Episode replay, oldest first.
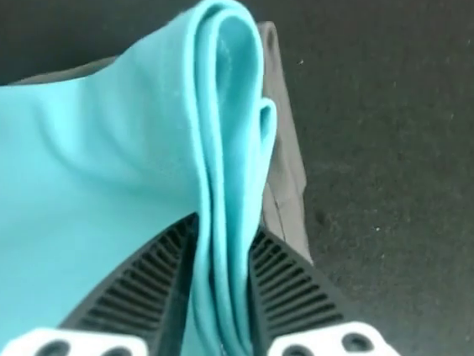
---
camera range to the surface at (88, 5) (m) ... 0.213
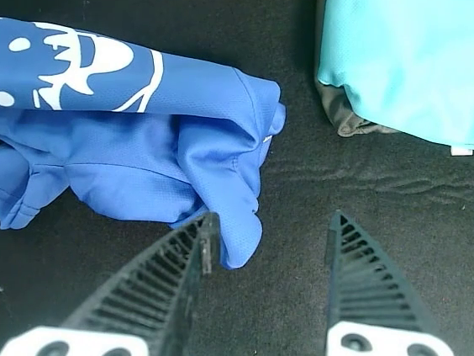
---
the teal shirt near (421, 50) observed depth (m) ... 0.221
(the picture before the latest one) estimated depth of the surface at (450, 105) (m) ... 0.239
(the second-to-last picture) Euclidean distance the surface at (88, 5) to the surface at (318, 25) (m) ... 0.138
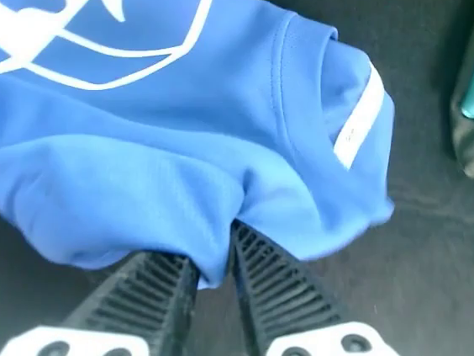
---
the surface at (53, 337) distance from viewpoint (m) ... 0.077
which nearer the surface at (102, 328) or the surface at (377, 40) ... surface at (102, 328)
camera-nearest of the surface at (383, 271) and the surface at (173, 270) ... surface at (173, 270)
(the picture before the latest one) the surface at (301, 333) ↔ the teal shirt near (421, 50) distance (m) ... 0.200
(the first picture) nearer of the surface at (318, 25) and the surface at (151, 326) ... surface at (151, 326)
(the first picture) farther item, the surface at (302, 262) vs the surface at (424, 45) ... surface at (424, 45)
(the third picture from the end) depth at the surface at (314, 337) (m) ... 0.079
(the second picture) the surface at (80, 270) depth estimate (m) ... 0.263
